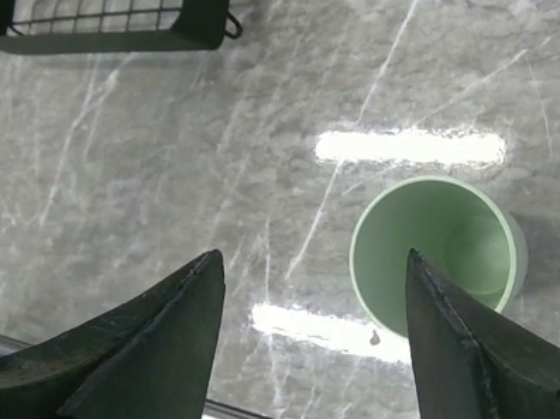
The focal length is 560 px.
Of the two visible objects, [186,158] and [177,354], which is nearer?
[177,354]

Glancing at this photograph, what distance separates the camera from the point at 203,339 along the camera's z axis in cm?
13.1

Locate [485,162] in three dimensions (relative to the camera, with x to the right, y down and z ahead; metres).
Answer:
(0.129, -0.029, 0.335)

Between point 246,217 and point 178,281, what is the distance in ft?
1.022

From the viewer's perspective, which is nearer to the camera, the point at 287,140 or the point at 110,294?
the point at 287,140

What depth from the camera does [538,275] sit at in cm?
31.6

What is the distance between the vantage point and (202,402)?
0.425ft

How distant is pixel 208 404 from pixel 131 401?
381mm

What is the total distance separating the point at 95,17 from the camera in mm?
547

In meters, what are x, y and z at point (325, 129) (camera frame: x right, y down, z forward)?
(0.033, -0.058, 0.400)

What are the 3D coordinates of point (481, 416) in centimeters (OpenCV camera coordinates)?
(2.6, 2.6, 6.8)

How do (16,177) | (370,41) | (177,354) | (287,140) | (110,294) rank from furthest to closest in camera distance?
(16,177) → (110,294) → (287,140) → (370,41) → (177,354)

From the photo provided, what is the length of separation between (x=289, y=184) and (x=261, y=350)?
12.7cm

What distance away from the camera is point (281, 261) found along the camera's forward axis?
415 millimetres

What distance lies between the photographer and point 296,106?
1.360 ft

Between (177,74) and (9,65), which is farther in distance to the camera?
(9,65)

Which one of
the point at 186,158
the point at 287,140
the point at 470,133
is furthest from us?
the point at 186,158

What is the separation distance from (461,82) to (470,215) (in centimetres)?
8.8

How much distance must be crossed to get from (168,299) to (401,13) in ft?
1.048

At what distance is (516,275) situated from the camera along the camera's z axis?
23.1cm

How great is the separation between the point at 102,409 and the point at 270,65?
379 mm

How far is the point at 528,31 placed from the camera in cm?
32.5

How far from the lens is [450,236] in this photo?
33.6cm
